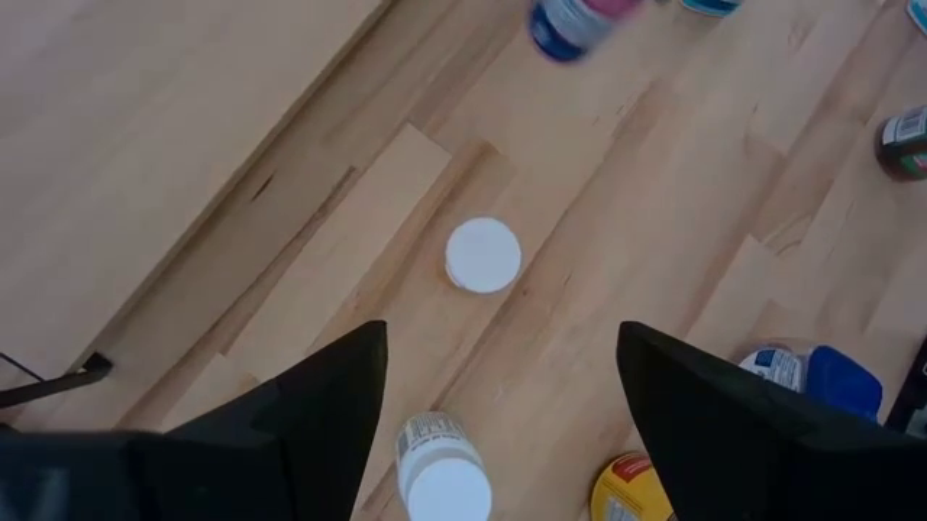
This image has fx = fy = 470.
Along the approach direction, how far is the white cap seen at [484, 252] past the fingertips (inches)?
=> about 6.6 inches
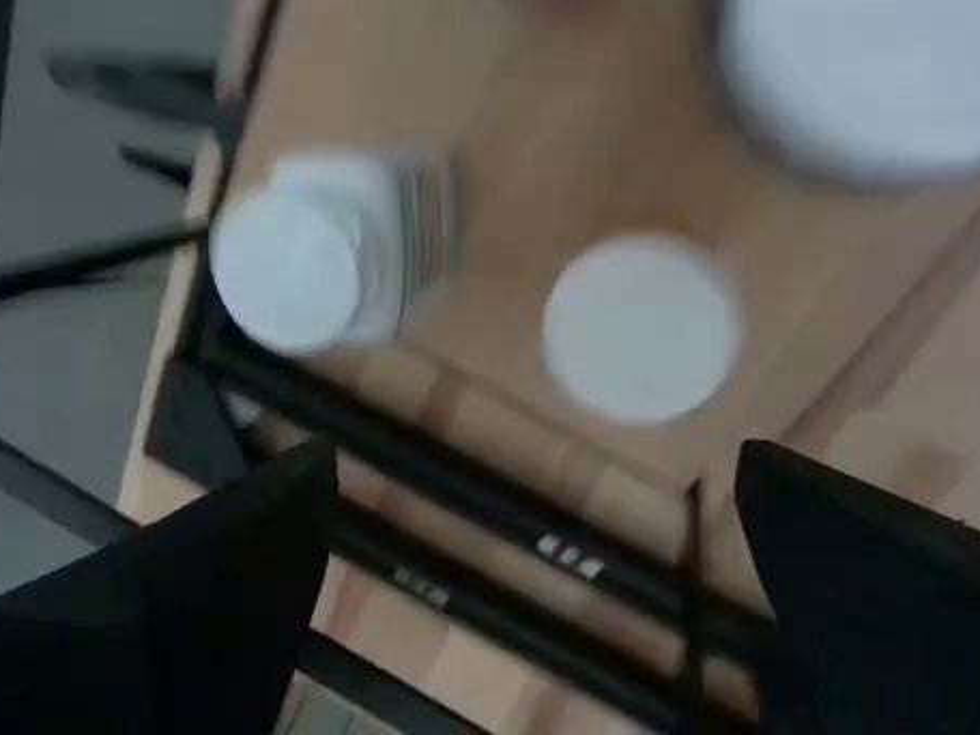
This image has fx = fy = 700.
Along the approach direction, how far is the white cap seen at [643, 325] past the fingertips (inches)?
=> about 2.1 inches
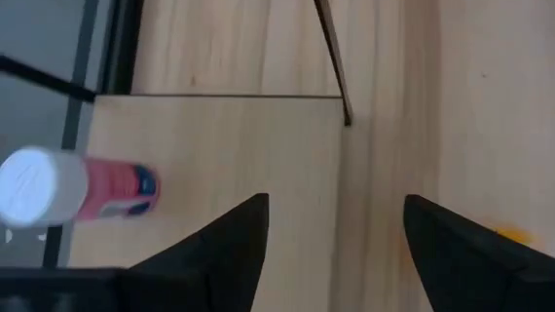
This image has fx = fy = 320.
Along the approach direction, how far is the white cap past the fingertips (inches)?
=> about 1.6 inches
